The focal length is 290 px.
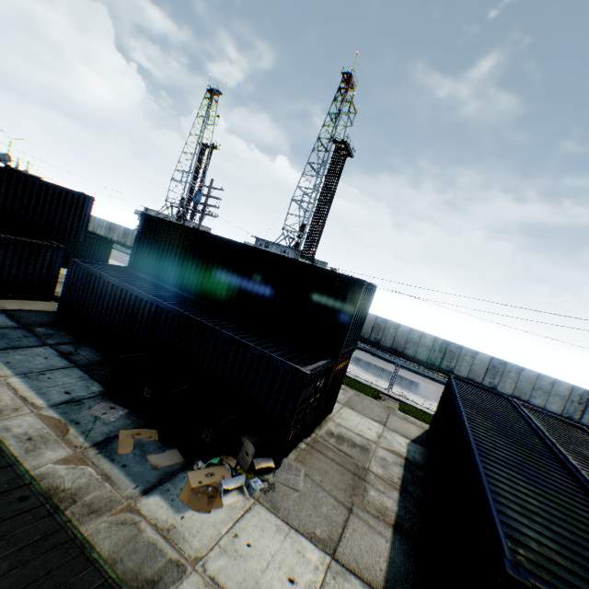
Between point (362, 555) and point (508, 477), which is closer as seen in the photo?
point (508, 477)

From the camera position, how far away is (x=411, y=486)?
9750 mm

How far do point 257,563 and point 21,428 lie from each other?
20.8 ft

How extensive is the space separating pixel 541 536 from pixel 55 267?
66.7 feet

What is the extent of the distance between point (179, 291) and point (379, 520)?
37.4 ft

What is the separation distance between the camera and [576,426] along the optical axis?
12375 millimetres

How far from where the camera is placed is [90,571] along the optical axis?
1.82 meters

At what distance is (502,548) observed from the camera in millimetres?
3934

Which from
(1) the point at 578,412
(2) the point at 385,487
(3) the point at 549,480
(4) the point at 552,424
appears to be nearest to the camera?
(3) the point at 549,480

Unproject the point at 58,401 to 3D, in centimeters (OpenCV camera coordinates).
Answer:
(-674, 306, 841)

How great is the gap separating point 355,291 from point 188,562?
826cm

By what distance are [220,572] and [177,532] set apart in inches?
45.0

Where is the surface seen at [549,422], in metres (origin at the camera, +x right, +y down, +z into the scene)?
(10.21, 5.13, 11.77)

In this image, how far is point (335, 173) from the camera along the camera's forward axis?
47.0 meters

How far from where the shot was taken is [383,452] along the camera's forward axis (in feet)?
37.1

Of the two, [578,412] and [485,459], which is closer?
[485,459]

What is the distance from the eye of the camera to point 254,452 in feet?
25.7

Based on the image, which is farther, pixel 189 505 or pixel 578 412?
pixel 578 412

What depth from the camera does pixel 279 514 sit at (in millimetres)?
7012

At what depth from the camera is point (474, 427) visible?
8469 mm

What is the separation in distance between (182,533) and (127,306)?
8364 millimetres

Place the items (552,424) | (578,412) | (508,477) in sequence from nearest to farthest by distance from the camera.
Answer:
(508,477) → (552,424) → (578,412)

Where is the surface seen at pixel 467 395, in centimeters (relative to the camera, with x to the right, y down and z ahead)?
(699, 408, 1194)
